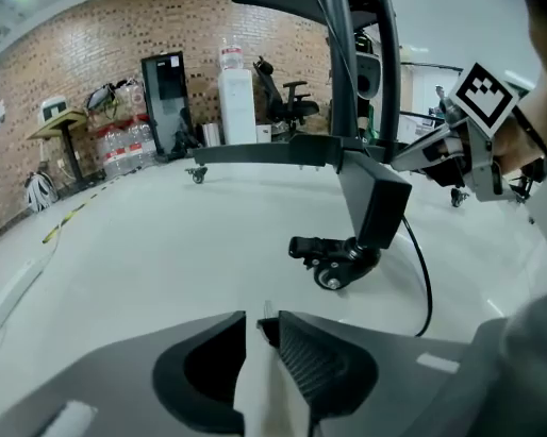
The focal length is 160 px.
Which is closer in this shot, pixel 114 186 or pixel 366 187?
pixel 366 187

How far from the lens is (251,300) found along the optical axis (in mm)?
150

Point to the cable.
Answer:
[427,283]

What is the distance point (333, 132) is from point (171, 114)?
5.312ft

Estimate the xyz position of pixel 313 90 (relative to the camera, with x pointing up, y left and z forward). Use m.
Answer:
(1.989, -0.646, 2.166)

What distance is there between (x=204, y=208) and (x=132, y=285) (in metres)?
0.219

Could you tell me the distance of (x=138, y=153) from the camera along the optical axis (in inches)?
44.49

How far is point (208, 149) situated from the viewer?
1.471 ft

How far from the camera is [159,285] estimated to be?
0.517 feet

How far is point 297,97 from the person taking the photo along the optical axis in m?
1.849

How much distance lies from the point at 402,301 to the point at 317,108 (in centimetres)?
194.3

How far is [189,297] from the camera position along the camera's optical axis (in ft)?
0.487

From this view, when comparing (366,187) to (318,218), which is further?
(318,218)

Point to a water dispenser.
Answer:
(237, 99)

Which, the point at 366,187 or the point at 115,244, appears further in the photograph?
the point at 115,244

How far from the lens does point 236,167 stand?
0.710 metres

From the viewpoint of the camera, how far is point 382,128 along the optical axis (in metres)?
0.371

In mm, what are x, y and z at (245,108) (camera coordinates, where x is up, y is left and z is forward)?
(1182, 280, 1549)

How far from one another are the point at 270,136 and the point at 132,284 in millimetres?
1962
